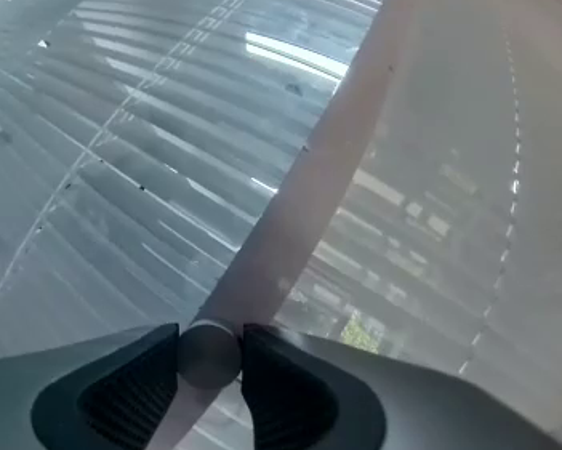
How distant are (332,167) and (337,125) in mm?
27

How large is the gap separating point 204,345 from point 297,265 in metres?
0.056

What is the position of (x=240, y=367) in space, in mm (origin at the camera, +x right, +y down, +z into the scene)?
(-15, 64, 99)

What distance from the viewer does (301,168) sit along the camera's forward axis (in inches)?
4.91

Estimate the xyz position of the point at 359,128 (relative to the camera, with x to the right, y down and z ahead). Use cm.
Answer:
(4.7, -5.4, 13.6)

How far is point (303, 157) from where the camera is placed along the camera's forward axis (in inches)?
4.99

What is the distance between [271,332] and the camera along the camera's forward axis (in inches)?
3.53

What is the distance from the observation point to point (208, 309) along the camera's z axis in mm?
106

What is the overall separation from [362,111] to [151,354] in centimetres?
16.3

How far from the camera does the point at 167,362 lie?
3.41 inches

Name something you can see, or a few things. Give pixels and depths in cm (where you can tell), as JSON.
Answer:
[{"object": "frame strip", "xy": [332, 159]}, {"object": "small round knob", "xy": [205, 357], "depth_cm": 9.8}]

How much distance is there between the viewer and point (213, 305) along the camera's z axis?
0.346 ft

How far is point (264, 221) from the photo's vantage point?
0.116 meters

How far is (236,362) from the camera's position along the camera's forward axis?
10.1 cm
